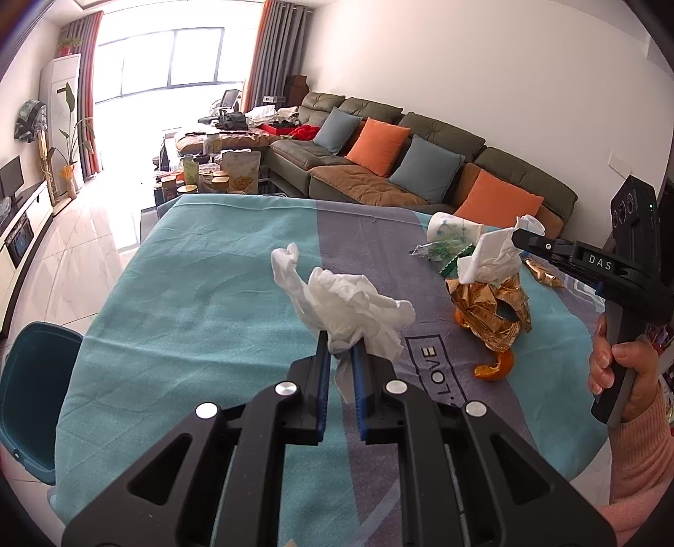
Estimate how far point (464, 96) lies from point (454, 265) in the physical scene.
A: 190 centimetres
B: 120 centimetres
A
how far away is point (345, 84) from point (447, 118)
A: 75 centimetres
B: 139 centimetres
B
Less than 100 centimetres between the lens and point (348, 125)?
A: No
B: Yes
A
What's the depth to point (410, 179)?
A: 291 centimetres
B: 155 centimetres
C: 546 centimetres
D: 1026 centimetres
B
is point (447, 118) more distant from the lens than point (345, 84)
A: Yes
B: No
B
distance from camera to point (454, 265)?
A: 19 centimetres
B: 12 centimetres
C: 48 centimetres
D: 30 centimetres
D
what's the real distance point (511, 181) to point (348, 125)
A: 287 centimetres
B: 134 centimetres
B
